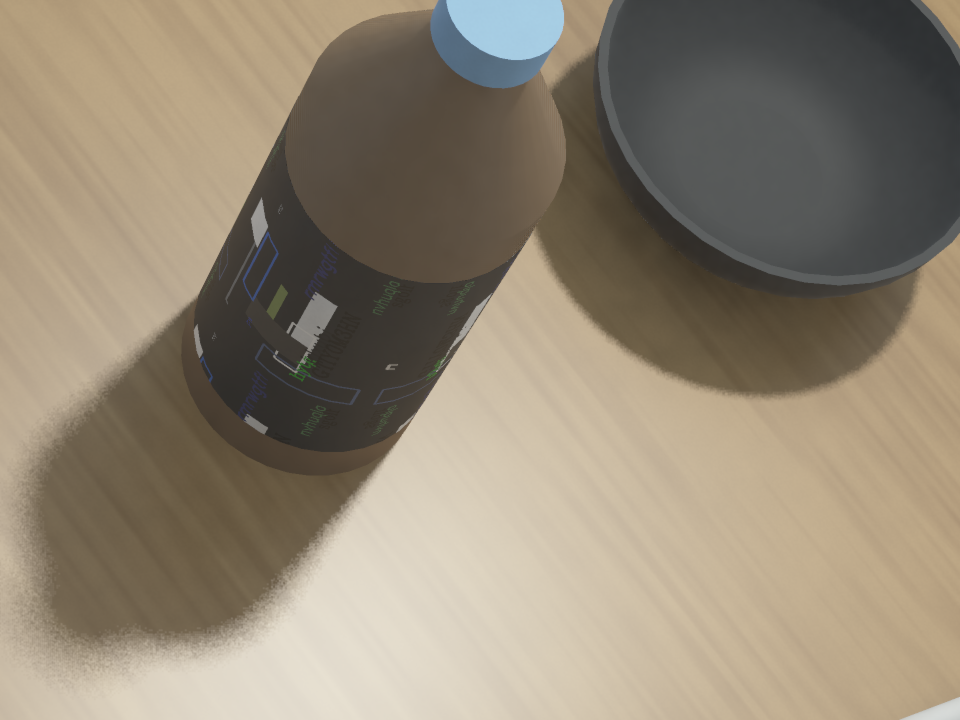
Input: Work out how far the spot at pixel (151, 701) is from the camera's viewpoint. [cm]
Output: 101.4 centimeters
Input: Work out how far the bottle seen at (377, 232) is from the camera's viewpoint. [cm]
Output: 95.2 centimeters
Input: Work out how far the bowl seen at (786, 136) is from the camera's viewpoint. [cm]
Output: 116.3 centimeters
